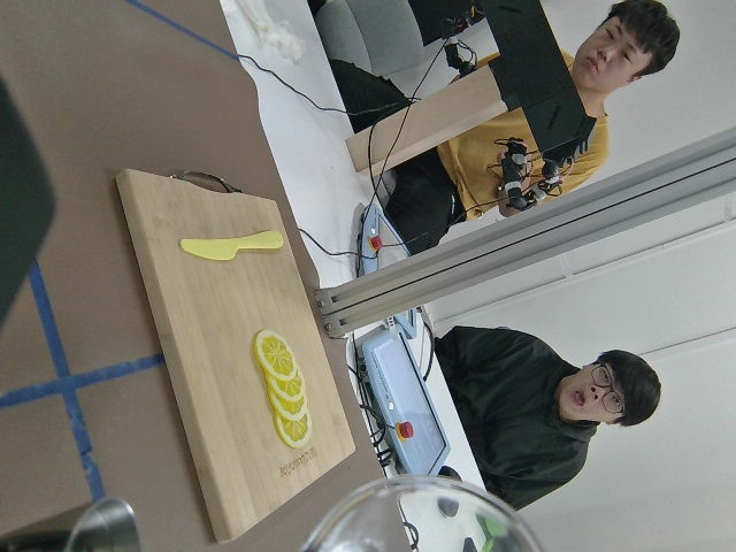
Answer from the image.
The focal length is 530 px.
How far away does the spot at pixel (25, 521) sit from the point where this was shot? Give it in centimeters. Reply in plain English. About 31.7 cm.
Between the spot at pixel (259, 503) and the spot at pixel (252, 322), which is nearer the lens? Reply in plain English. The spot at pixel (259, 503), it seems.
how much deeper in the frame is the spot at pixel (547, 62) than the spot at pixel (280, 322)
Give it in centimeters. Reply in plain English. It's 58.1 cm deeper.
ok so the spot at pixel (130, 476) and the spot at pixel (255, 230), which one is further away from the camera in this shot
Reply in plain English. The more distant is the spot at pixel (255, 230).
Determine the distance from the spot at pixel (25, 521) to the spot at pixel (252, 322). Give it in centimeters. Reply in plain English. Somewhere around 27.0 cm.
